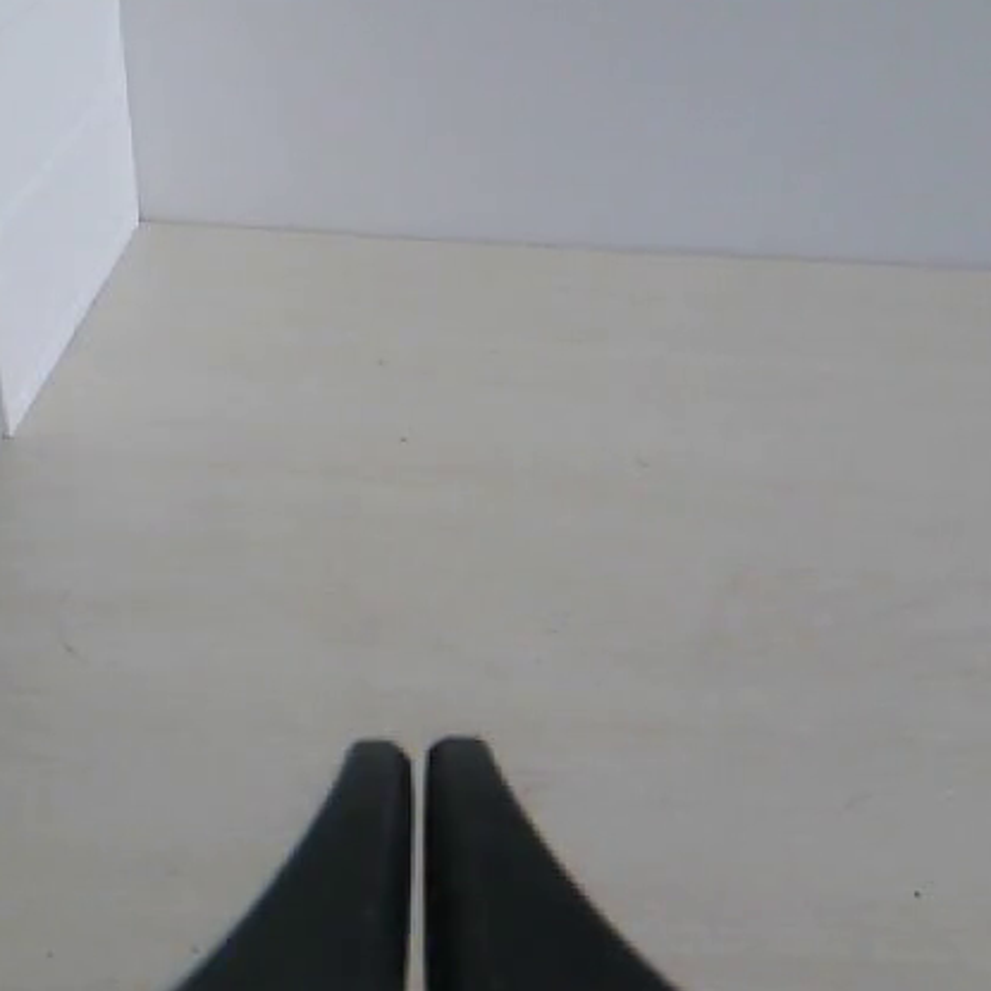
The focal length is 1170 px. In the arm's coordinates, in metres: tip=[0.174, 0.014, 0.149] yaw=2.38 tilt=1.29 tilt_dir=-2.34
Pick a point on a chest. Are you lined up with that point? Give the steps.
Chest: pixel (34, 199)
Spot straight below the gripper: below the image
Offset right in the image ≈ -0.160 m
Offset up in the image ≈ 0.398 m
Image right, in the arm's axes = (cos(yaw), sin(yaw)) = (cos(2.38), sin(2.38)) = (-0.724, 0.690)
Image up, in the arm's axes = (-sin(yaw), cos(yaw)) = (-0.690, -0.724)
Move = offset right × image right + offset up × image up = -0.160 × (-0.724, 0.690) + 0.398 × (-0.690, -0.724) = (-0.159, -0.399) m
Goal = tip + move = (0.174, 0.014) + (-0.159, -0.399) = (0.015, -0.385) m
Distance to move = √((-0.159)² + (-0.399)²) = 0.430 m
Lined up (within 0.02 m)? 0.430 ≥ 0.02, so no
